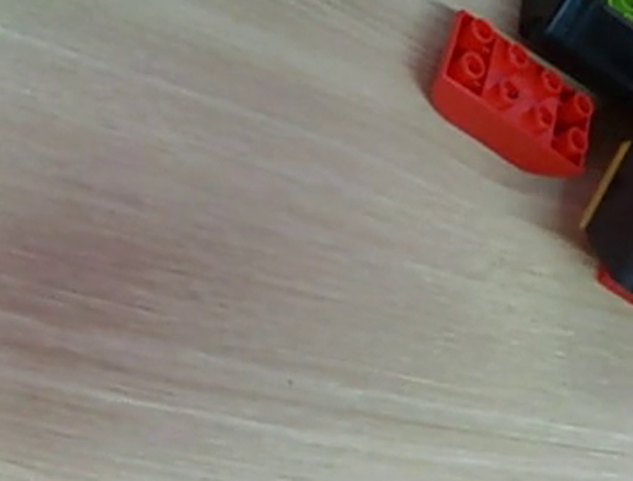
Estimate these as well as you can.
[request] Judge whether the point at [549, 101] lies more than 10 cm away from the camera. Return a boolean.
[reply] true
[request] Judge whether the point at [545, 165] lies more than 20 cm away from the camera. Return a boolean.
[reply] true
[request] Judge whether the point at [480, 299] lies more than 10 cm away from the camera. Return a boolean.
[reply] true
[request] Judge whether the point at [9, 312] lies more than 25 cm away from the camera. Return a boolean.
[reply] false
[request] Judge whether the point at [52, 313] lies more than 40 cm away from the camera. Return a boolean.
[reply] false
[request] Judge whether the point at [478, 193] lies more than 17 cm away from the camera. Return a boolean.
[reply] true
